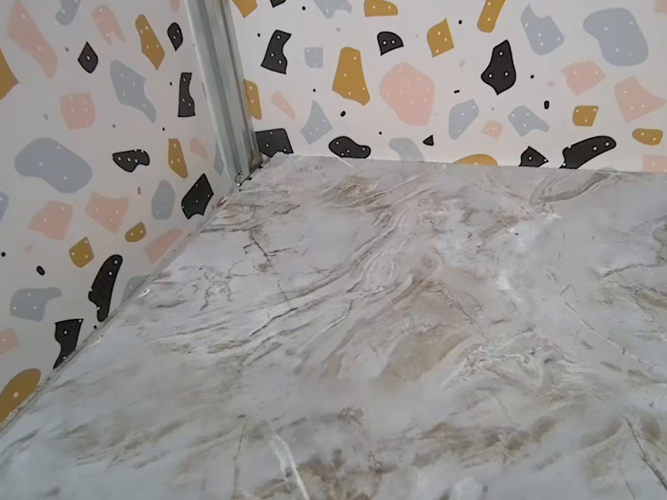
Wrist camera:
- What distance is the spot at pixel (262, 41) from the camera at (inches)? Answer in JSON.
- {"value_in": 20.8}
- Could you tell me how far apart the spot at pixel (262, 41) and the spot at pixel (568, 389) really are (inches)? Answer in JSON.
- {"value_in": 17.5}
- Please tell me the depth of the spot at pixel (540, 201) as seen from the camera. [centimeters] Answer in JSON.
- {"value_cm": 41.0}
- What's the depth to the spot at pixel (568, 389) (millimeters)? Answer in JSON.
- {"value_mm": 244}
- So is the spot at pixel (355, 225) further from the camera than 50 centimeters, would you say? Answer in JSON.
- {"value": false}
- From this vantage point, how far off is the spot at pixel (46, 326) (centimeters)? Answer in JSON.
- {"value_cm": 36.4}
